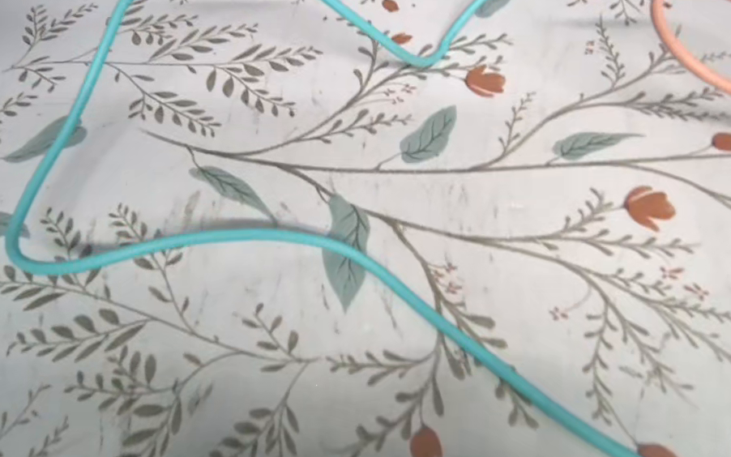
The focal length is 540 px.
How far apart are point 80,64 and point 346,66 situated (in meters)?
0.121

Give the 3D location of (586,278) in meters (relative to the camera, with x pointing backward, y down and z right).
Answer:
(-0.167, 0.013, 0.066)

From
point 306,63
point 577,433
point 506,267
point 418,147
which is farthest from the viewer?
point 306,63

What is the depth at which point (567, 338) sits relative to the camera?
0.157 meters

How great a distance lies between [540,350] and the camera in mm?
156

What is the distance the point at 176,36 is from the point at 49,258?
11.1cm

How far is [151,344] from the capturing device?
16.5cm

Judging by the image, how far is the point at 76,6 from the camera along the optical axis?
26.2 centimetres

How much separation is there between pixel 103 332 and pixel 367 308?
3.19 inches

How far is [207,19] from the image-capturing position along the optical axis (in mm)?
249

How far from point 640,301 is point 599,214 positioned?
0.030m

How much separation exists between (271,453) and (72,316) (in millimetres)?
77

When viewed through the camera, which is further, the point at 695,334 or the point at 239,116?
the point at 239,116

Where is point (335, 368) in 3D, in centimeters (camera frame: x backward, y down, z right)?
(-15.8, 3.6, -0.8)

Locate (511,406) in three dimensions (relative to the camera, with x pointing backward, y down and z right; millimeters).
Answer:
(-149, 43, 39)

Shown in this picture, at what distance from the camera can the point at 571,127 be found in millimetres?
198

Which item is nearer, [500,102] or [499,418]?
[499,418]

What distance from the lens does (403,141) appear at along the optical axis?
0.659 feet

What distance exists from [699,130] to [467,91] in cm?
8.2

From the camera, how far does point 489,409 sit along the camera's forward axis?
0.149m

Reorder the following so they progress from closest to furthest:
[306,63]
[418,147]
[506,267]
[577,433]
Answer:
[577,433], [506,267], [418,147], [306,63]

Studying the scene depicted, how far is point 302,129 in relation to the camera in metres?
0.208

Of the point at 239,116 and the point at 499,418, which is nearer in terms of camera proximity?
the point at 499,418
